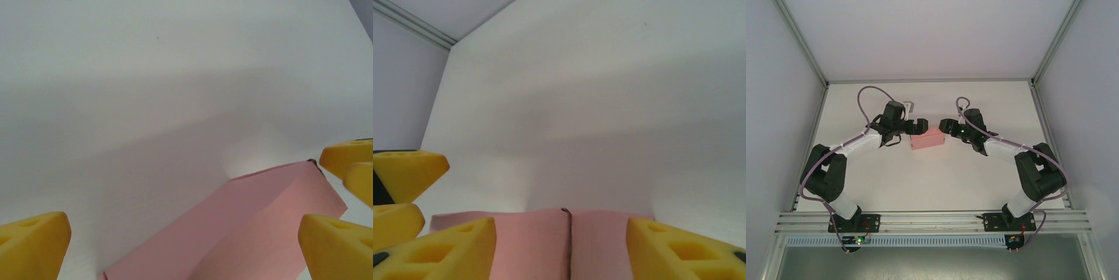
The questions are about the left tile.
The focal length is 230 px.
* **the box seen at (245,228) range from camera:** 0.14 m
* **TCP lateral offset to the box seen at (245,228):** 0.03 m right
